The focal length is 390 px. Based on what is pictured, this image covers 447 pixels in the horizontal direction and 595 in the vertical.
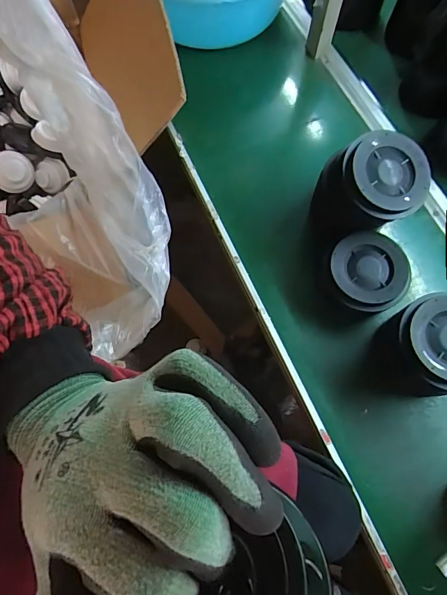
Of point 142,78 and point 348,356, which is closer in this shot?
point 348,356

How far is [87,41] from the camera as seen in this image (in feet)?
2.62

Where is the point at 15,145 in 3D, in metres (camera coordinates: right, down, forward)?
(-0.403, -0.294, 0.759)

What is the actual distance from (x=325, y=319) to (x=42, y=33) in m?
0.56

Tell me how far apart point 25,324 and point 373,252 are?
46.4 centimetres

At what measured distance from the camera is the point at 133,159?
1.870 ft

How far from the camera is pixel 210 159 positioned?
2.414ft

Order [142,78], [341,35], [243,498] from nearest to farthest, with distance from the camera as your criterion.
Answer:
[243,498] → [341,35] → [142,78]

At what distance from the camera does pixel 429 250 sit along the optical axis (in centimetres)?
60.4

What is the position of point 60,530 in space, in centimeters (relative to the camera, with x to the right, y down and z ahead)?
(-6.0, 8.7, 14.5)

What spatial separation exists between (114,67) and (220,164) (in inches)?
13.15

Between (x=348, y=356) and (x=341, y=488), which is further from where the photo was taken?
(x=348, y=356)

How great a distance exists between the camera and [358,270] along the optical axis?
21.03 inches

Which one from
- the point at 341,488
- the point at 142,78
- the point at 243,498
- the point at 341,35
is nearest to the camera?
the point at 243,498

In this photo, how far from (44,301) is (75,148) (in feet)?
1.53

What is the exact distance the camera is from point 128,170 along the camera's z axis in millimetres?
585

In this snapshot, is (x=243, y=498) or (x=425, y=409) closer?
(x=243, y=498)

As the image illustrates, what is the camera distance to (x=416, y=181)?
0.49 metres

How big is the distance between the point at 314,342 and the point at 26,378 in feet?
1.51

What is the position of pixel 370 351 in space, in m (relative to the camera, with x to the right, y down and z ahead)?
(0.216, 0.079, 0.573)

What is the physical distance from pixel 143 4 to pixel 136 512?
2.699 feet

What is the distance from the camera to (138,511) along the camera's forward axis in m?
0.14

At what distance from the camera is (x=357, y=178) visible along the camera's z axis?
0.49 m
